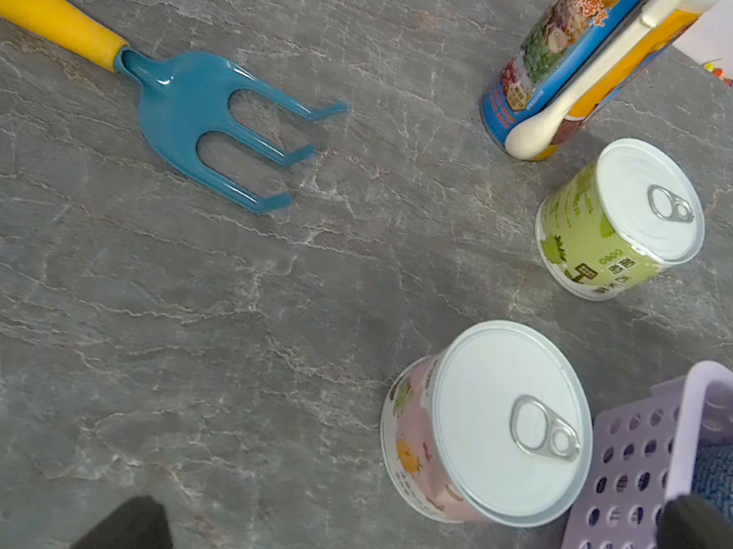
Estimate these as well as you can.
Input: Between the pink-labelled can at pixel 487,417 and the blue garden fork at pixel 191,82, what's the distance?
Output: 8.6 in
